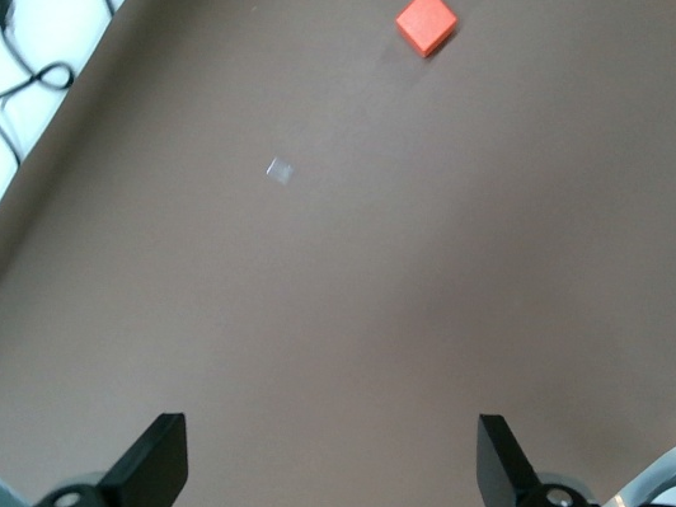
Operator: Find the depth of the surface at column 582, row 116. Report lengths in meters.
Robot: approx. 0.560 m
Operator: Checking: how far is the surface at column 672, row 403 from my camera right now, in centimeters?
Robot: approx. 62.4 cm
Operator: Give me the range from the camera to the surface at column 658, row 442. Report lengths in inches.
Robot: approx. 25.2 in
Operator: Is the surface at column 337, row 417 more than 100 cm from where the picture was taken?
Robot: no
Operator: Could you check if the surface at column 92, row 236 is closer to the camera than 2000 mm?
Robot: yes
